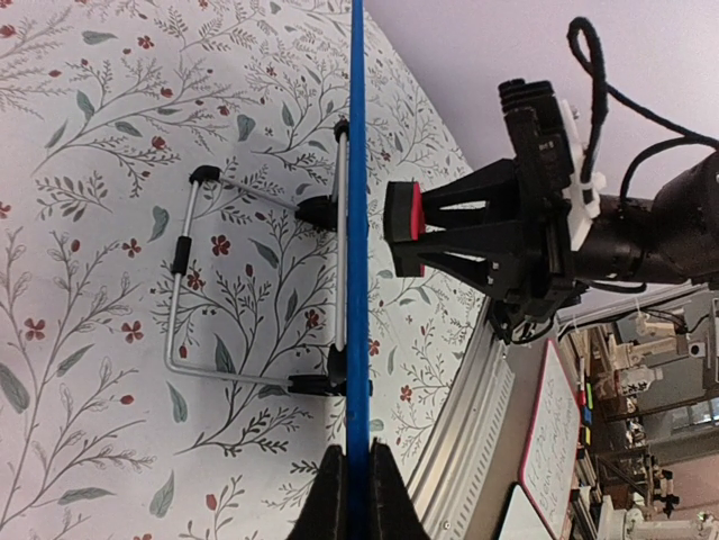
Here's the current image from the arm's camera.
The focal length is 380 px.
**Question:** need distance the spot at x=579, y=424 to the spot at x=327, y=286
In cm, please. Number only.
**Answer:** 77.5

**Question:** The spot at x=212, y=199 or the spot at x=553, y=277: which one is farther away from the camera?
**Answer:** spot at x=212, y=199

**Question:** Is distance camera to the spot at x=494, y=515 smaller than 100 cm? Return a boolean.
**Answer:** True

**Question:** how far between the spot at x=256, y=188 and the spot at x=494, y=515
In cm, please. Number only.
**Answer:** 48.8

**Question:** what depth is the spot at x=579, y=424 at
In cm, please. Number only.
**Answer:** 74.5

